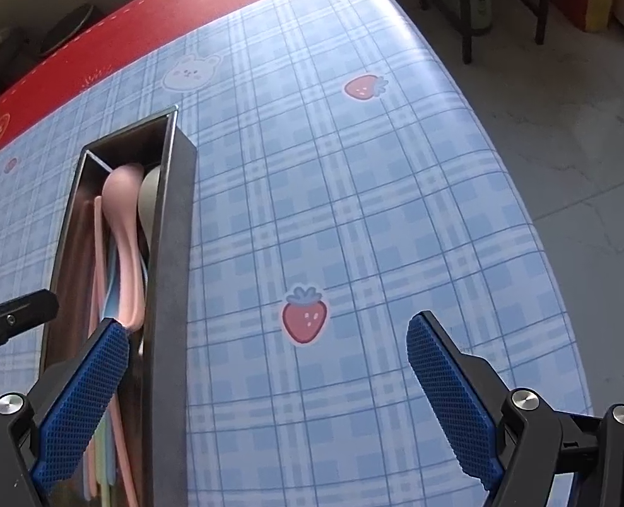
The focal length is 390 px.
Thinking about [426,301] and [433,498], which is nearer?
[433,498]

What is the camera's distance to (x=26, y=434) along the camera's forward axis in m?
0.06

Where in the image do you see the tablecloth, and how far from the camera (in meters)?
(364, 212), 0.217 meters

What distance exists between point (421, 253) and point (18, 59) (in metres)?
1.50

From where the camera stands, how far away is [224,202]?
9.81 inches

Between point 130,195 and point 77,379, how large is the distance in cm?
19.2

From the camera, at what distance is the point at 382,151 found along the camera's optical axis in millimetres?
228

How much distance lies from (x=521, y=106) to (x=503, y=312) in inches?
43.15

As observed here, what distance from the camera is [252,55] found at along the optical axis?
11.99 inches

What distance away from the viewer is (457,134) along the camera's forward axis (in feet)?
0.70

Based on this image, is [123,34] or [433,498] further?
[123,34]

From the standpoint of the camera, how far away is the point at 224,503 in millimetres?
174

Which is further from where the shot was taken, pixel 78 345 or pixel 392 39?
pixel 392 39

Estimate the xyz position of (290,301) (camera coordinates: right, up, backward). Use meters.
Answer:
(-0.011, -0.026, -0.210)

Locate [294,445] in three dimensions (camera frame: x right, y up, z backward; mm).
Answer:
(-6, -96, -179)

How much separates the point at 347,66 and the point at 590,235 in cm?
89.1

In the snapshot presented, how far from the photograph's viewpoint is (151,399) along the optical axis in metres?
0.17

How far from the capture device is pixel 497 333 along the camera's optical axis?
0.556 feet
